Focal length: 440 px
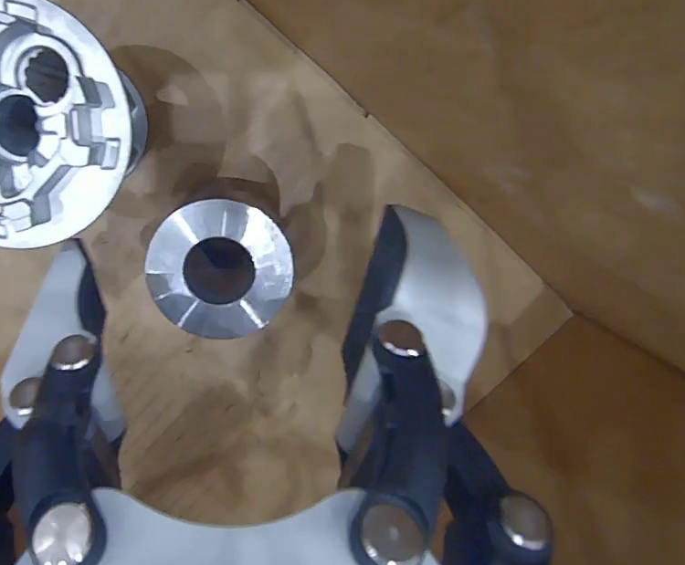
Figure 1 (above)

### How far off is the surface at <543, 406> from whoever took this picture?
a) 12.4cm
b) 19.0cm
b

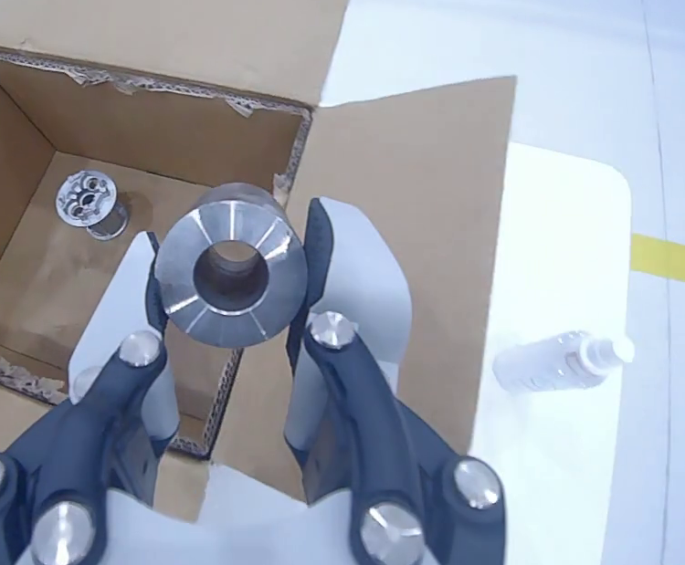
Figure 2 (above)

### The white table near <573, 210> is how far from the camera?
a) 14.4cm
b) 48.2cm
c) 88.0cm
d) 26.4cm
b

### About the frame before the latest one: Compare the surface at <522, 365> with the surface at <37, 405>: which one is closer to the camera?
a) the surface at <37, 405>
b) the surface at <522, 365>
a

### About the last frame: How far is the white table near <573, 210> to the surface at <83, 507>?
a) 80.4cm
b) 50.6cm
b

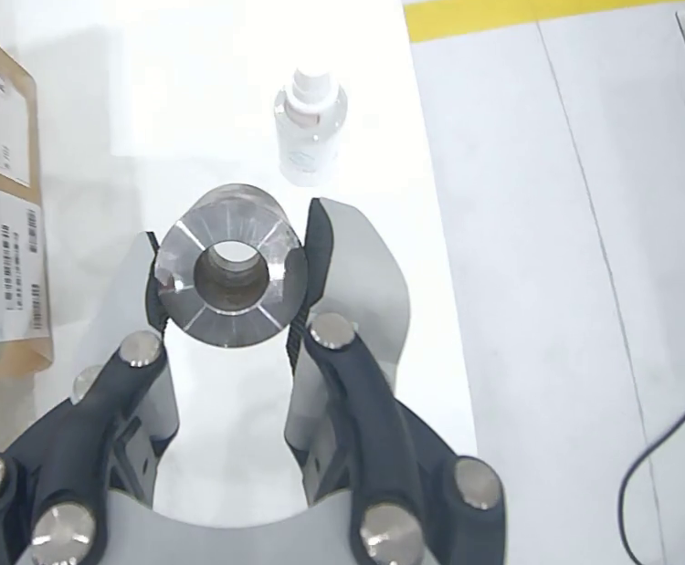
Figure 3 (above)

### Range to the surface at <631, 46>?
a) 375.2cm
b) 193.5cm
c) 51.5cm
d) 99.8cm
d

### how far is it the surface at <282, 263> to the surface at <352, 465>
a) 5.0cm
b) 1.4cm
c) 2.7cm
a

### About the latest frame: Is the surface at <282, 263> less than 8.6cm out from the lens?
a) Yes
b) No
b

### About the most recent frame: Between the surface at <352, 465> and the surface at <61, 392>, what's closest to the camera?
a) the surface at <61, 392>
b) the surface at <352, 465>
b

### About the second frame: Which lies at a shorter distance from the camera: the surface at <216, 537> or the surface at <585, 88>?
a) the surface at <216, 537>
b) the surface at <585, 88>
a

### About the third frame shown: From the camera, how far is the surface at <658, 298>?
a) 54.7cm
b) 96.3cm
b

